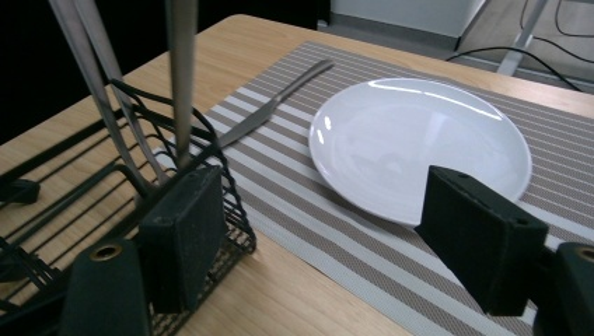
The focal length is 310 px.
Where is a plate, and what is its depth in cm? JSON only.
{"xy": [420, 143], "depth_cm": 30.7}
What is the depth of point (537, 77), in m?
1.414
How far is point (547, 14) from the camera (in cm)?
183.4
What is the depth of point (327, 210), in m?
0.268
